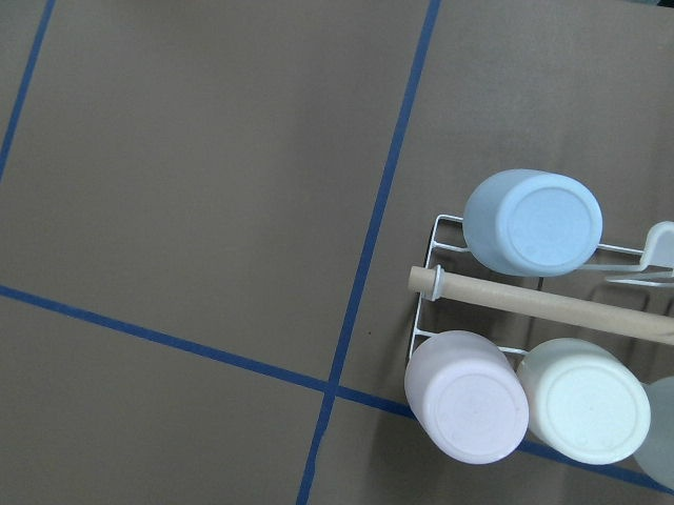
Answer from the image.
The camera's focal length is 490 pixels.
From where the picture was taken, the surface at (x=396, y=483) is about 41.7 centimetres away.
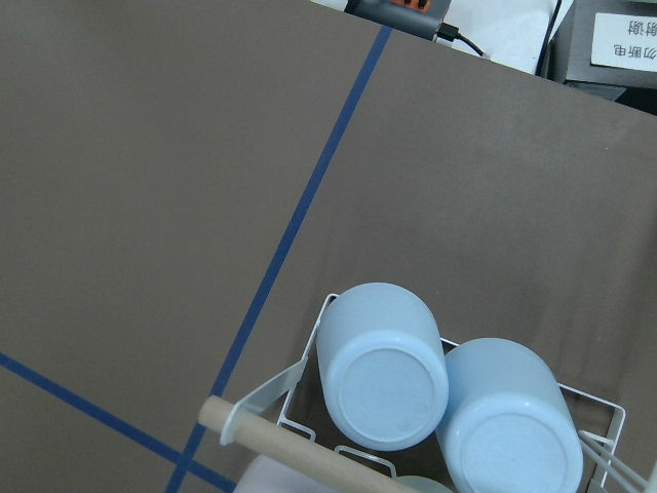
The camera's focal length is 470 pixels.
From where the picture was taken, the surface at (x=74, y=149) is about 43.4 centimetres away.
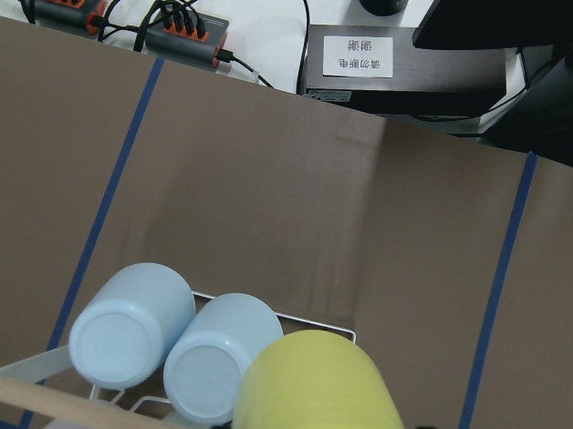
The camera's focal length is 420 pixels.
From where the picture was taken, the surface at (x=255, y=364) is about 18.1 centimetres away.
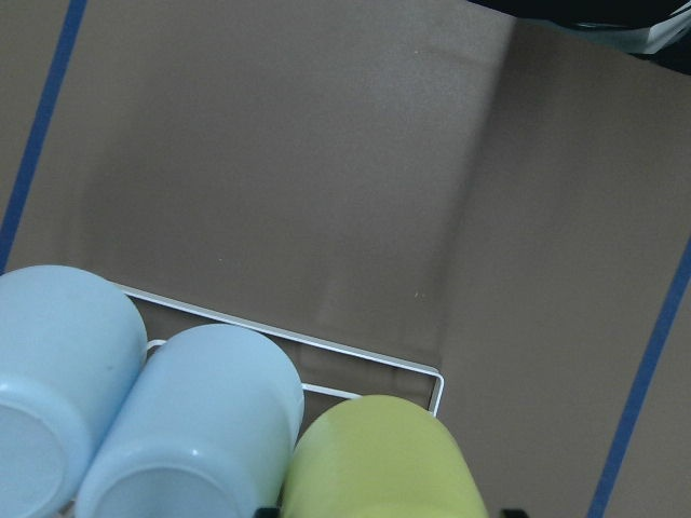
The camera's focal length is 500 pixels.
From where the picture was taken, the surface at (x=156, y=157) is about 30.3 centimetres away.
